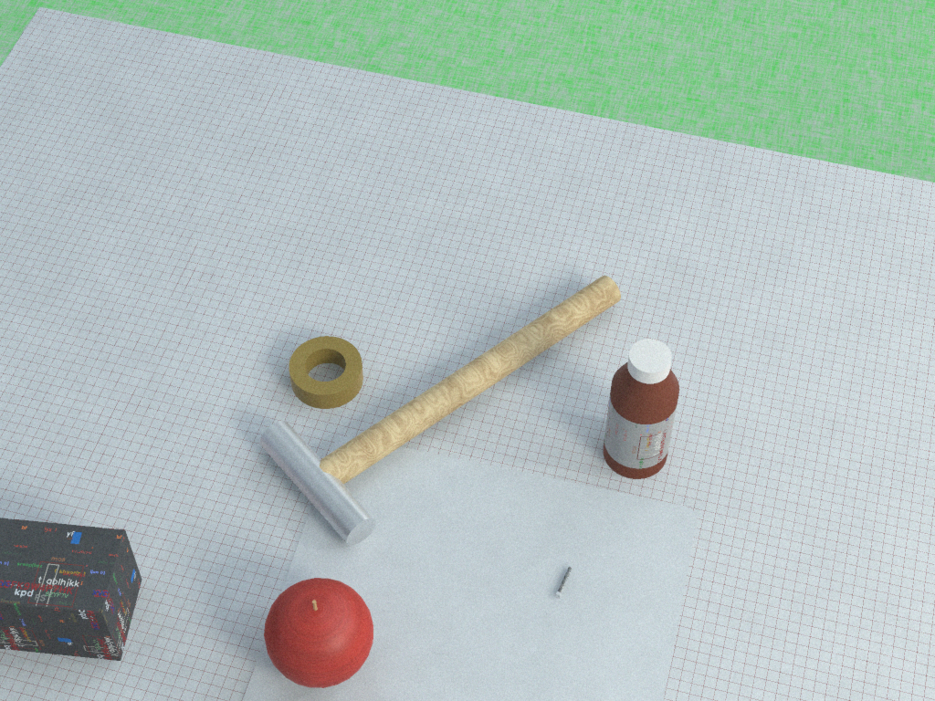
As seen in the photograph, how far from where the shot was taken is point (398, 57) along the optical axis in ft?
8.575

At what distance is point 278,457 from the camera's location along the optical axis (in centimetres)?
118.0

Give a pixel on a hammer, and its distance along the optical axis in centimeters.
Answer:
(421, 413), 119.9 centimeters

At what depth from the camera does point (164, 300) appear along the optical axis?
129.6cm

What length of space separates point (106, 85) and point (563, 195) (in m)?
0.436

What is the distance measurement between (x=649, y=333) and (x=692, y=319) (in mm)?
39

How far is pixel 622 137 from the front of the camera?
1.409 metres

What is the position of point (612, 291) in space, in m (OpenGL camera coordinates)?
(0.117, 0.047, -1.273)

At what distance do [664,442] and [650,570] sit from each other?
0.095 metres

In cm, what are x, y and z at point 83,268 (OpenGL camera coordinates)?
(-32.0, 6.8, -131.6)

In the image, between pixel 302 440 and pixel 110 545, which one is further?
pixel 302 440

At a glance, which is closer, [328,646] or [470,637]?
[328,646]

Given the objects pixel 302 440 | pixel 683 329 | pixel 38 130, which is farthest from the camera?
pixel 38 130

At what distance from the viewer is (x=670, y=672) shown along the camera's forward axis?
3.604 ft

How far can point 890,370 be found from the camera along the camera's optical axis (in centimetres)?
125.5

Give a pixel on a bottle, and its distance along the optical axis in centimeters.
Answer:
(641, 412), 112.4 centimeters

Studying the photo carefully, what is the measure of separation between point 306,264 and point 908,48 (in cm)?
163.1

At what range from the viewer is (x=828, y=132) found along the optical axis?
251.2cm

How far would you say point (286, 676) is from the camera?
3.488ft
